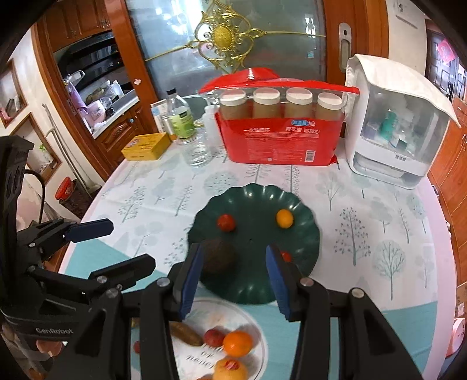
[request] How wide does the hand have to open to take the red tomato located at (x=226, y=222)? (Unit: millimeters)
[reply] 34
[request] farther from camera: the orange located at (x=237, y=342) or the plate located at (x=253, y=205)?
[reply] plate
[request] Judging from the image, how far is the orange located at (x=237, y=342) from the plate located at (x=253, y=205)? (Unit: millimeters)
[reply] 263
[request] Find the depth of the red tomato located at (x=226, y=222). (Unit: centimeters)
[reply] 33.3
